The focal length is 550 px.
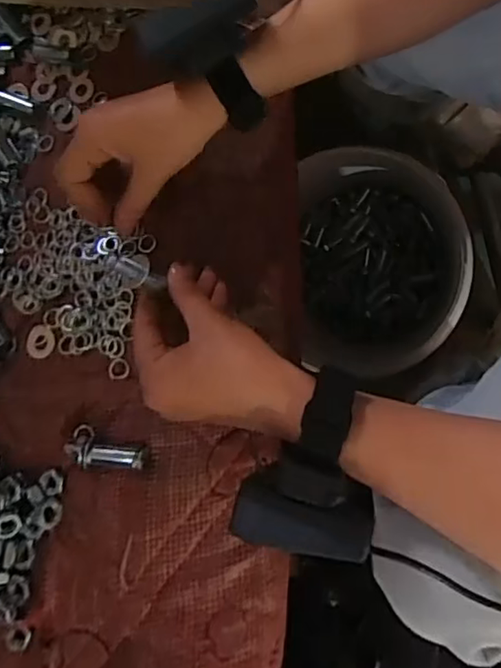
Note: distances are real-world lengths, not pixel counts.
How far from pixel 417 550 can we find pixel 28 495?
0.26 m

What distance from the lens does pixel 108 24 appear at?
40.1 centimetres

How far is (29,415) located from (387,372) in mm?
362

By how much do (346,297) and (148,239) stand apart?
0.44 metres

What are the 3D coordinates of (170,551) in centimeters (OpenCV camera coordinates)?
(-4.5, 12.5, 41.7)

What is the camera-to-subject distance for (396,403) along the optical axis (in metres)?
0.33

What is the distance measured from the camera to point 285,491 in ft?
1.02

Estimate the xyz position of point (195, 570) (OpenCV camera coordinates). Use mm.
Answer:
(-28, 136, 417)

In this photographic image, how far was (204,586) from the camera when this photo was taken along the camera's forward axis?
1.364 feet

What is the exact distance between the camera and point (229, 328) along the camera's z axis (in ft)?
1.11

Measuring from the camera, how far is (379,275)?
774mm

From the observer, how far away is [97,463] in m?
0.42

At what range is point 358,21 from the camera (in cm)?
28.7

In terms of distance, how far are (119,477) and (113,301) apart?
0.11 m

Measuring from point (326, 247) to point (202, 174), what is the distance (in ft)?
1.40

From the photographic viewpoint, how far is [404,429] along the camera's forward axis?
319 millimetres

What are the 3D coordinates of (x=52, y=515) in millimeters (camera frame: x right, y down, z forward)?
(-123, 104, 433)
